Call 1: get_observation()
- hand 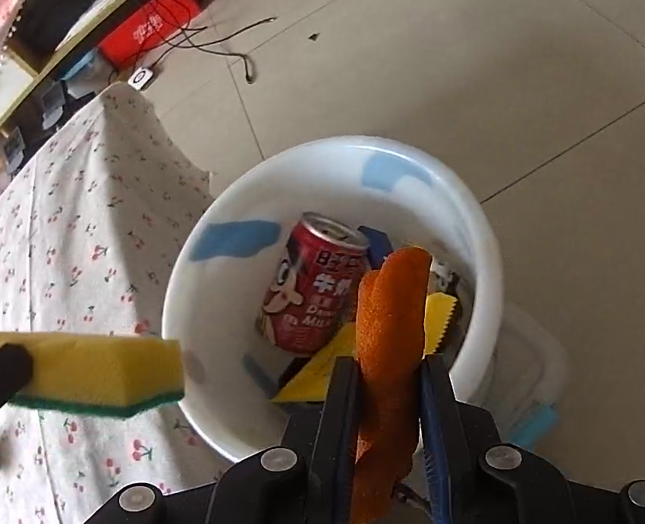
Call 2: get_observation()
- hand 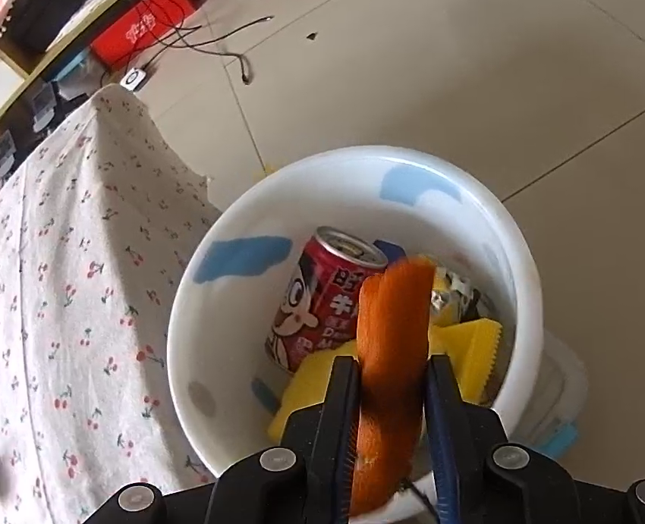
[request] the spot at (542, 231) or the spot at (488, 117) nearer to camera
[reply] The spot at (542, 231).
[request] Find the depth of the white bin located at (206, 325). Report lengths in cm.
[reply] 26 cm.
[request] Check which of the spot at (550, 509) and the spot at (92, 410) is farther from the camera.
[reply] The spot at (92, 410).
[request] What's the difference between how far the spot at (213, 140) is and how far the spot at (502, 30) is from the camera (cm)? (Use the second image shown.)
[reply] 16 cm.
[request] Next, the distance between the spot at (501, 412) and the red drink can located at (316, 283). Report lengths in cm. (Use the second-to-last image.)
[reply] 18 cm.
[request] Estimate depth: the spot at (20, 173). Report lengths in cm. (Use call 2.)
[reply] 41 cm.
